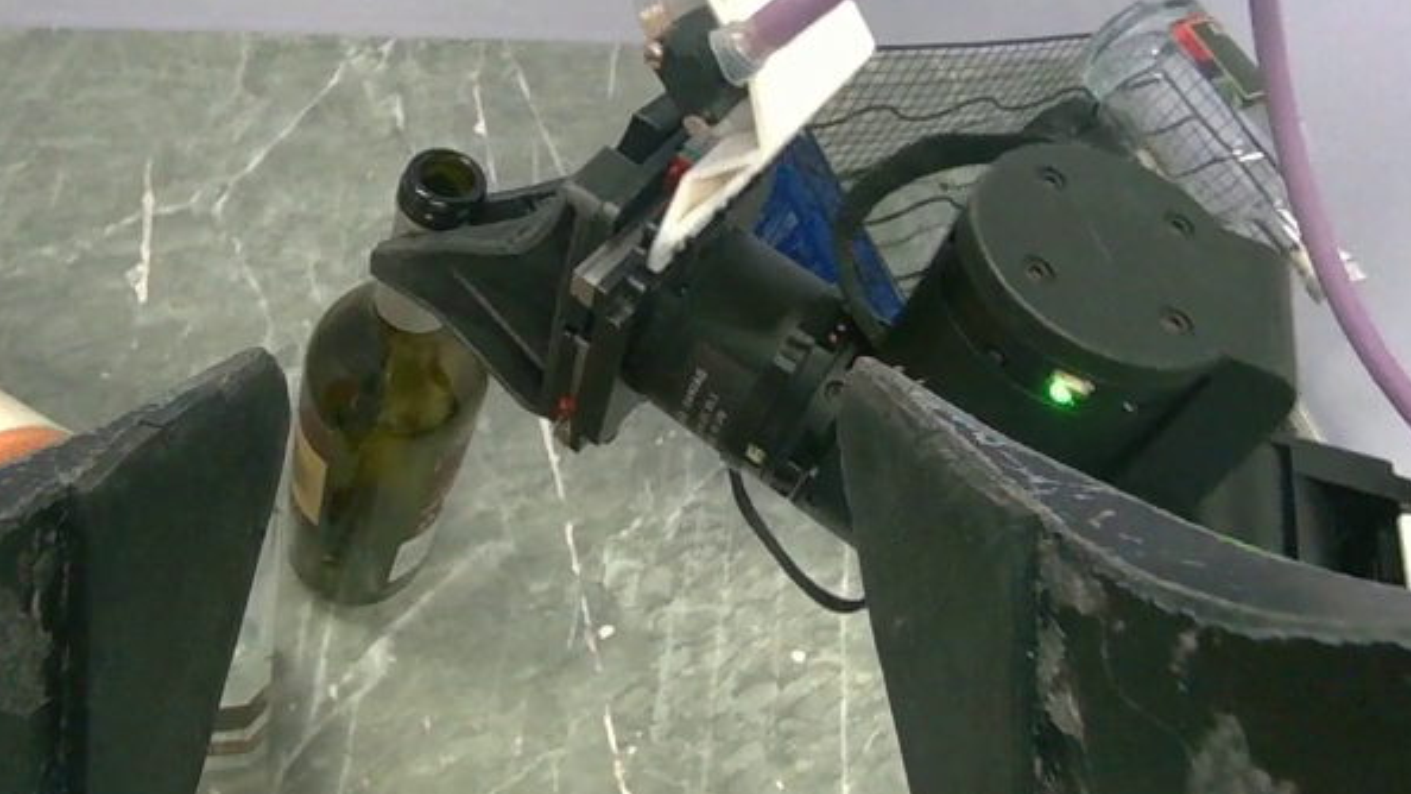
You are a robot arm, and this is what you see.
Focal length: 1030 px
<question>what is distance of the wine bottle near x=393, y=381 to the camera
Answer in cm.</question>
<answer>approximately 38.8 centimeters</answer>
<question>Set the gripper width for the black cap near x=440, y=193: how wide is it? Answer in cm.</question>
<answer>approximately 2.8 centimeters</answer>
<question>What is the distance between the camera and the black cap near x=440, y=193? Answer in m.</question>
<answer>approximately 0.339 meters</answer>
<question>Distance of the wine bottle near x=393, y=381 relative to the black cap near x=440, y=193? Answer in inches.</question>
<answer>approximately 3.5 inches</answer>
